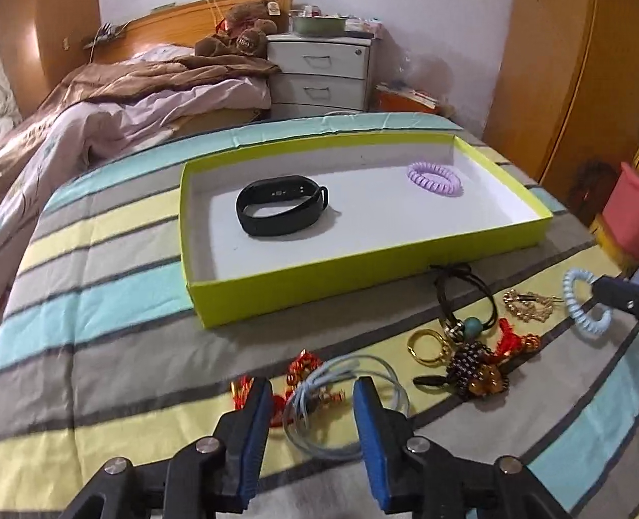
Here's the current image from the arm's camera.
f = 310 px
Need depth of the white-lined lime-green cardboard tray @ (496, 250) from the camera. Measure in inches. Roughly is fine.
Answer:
8
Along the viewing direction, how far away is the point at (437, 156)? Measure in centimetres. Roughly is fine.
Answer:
32
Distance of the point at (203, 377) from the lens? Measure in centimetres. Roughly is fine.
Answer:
14
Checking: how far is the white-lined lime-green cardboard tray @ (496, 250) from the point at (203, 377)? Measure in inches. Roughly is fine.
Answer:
8
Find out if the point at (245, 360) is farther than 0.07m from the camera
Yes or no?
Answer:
yes
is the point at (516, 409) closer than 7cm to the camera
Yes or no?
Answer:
no
